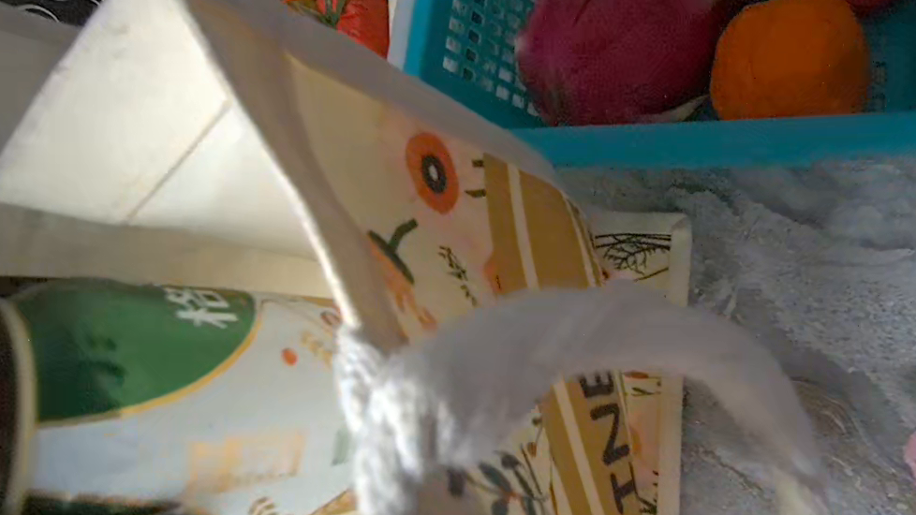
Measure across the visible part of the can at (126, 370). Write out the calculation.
Physical size ~ 4.7 cm
Edges: (118, 283), (139, 513)
Apparent size = sqrt((139 - 118)**2 + (513 - 283)**2) = 231 px
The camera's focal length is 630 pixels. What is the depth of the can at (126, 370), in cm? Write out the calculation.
Distance = focal length * physical size / apparent size = 630 * 4.7 / 231 = 12.8 cm
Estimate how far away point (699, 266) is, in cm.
33.4
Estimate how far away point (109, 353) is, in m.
0.130
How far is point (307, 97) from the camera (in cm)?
11.1
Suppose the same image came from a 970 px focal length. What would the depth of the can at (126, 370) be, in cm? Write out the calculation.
Distance = focal length * physical size / apparent size = 970 * 4.7 / 231 = 19.7 cm
